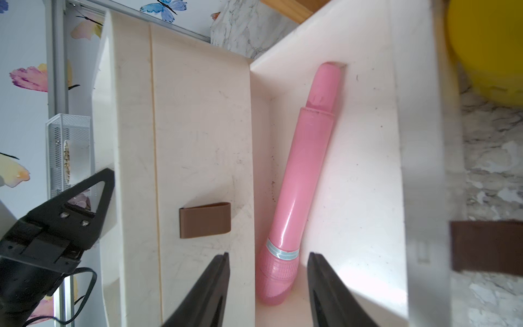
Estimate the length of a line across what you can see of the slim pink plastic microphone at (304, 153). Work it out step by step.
Actual size ≈ 23.7 cm
Endpoints: (266, 305), (328, 62)
Size in the image = √((328 - 266)² + (305 - 62)²) = 251 px
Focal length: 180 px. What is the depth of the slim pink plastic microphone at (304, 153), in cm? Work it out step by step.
Depth = focal length × actual size / size in the image = 180 × 23.7 / 251 = 17.0 cm
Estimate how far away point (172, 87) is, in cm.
12.8
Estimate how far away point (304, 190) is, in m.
0.179
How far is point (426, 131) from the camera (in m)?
0.074
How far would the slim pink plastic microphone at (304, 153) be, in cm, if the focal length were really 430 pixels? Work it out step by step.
Depth = focal length × actual size / size in the image = 430 × 23.7 / 251 = 40.6 cm
